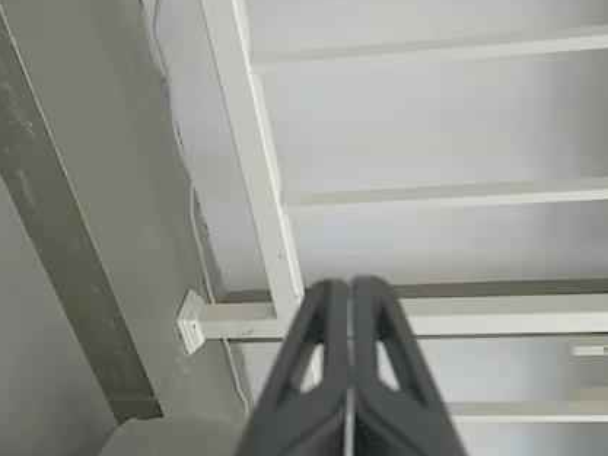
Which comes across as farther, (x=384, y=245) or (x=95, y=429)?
(x=384, y=245)

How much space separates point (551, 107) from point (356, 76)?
28.7cm

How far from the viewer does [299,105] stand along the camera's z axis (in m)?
1.087

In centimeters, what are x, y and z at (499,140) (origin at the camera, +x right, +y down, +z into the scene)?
(29.5, -13.3, 107.0)

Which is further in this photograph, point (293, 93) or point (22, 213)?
point (293, 93)

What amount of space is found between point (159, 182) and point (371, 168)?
337mm

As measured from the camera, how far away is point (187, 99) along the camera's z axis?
42.09 inches

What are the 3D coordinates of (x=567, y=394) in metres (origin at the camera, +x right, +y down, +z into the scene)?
(0.441, 0.277, 1.159)

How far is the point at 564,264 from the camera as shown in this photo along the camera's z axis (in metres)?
1.125

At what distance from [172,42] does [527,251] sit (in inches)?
24.75

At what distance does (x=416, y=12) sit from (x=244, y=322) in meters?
0.499

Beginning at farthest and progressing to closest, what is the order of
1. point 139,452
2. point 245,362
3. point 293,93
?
point 245,362 → point 293,93 → point 139,452

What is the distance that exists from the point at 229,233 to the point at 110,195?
36.3cm

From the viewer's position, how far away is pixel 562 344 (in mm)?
1136

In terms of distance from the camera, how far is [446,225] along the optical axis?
112.7 cm

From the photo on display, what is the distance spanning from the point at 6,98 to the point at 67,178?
0.328ft

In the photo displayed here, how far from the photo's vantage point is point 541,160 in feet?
3.541

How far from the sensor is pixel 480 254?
114.6 centimetres

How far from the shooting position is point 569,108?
1.024m

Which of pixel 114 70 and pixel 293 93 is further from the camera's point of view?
pixel 293 93

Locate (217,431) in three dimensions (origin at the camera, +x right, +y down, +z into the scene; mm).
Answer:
(-89, 212, 732)

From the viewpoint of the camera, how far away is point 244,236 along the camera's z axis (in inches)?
46.50

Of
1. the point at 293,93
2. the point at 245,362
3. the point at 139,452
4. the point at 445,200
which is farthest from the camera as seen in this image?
the point at 245,362
